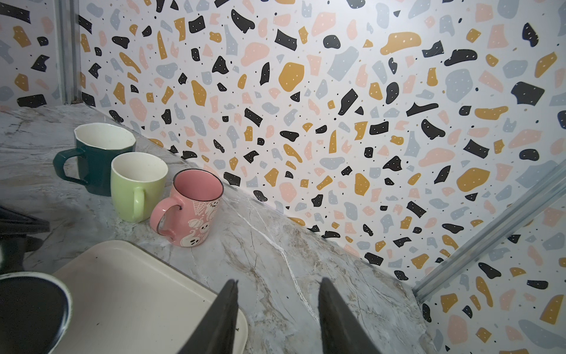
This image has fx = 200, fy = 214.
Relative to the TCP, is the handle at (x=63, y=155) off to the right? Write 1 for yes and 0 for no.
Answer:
0
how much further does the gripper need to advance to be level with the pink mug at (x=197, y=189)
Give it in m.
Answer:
0.283 meters
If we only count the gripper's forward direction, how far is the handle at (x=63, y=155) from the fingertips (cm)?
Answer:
22.4 centimeters
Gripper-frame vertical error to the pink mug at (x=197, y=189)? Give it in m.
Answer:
down: 0.116 meters
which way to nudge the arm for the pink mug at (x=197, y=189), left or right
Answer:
left
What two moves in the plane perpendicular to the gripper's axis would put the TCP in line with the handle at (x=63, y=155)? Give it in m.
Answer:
left: 0.323 meters, down: 0.023 meters
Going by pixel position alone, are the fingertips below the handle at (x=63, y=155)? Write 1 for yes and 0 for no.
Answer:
1
